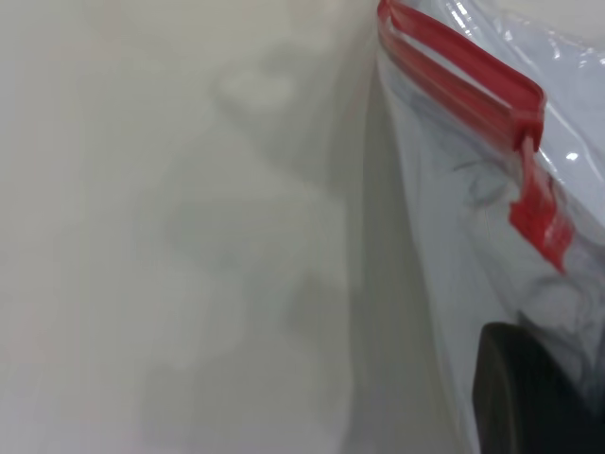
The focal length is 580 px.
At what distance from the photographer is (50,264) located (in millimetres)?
256

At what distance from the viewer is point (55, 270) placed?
25.5 cm

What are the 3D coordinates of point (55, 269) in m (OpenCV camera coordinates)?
(-0.111, 0.015, 0.255)

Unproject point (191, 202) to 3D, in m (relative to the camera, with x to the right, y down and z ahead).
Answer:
(-0.057, -0.015, 0.279)

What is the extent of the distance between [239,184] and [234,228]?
0.086ft

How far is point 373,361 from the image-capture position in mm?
238

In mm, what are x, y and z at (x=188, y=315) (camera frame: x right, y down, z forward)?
(-51, 35, 245)

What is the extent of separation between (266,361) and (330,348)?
0.087ft

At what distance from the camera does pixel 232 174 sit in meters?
0.290

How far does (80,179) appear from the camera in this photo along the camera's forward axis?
283mm

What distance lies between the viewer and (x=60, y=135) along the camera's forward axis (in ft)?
0.976

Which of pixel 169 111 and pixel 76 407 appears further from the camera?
pixel 169 111

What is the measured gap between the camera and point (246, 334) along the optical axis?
240mm

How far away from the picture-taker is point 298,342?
0.779ft

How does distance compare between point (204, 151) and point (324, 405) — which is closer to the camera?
point (324, 405)

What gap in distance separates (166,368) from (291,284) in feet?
0.205

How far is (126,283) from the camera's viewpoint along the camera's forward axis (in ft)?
0.831

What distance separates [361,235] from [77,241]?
130 mm

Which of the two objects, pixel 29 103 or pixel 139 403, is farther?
pixel 29 103

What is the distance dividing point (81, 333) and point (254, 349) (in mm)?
71

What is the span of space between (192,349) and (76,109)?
0.154 meters
